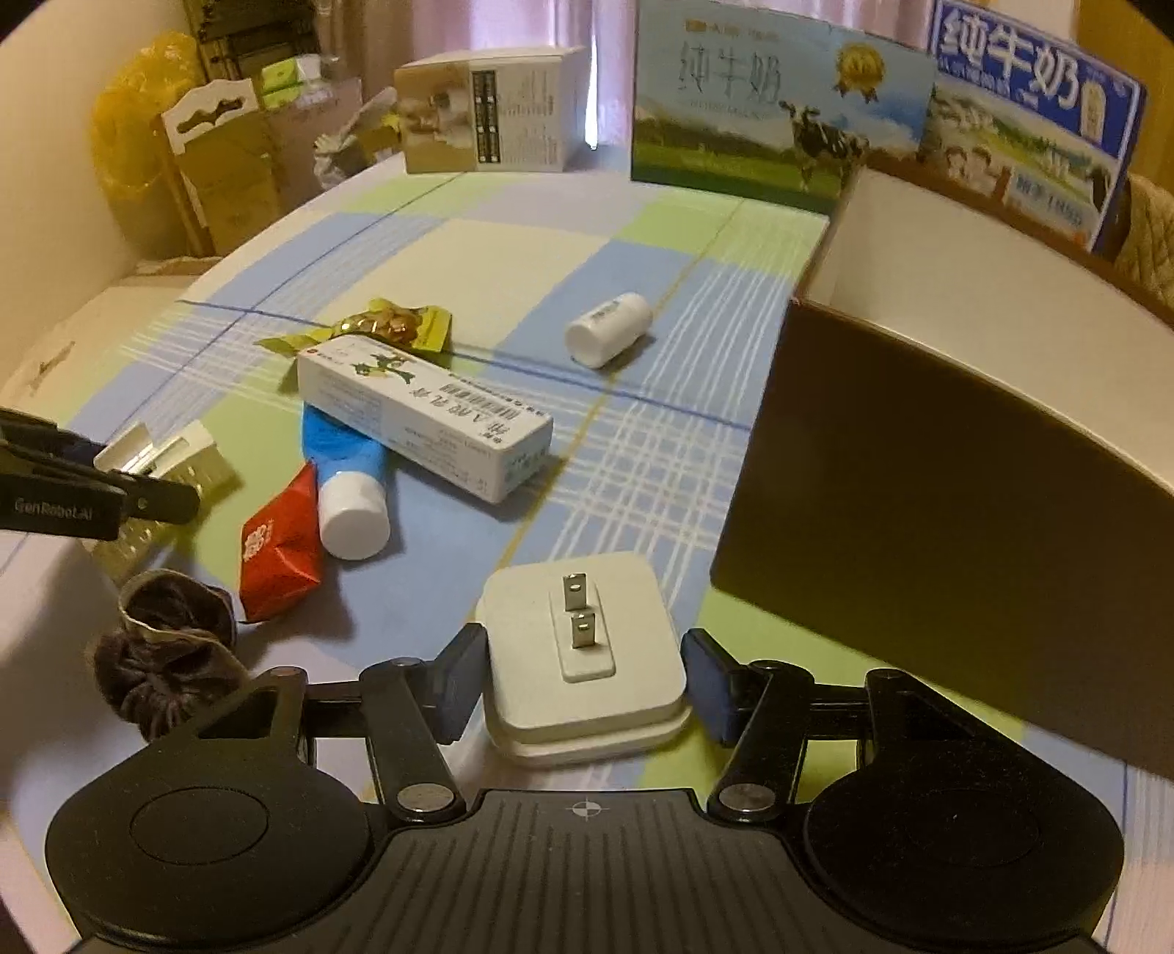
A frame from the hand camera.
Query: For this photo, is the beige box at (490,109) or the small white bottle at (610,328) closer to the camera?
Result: the small white bottle
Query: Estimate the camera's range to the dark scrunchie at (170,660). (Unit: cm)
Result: 13.5 cm
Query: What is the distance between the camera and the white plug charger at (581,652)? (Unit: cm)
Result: 13.2 cm
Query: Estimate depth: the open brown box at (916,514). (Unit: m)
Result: 0.129 m
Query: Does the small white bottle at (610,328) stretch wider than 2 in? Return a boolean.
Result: false
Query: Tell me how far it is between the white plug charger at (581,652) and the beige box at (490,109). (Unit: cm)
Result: 54.3 cm
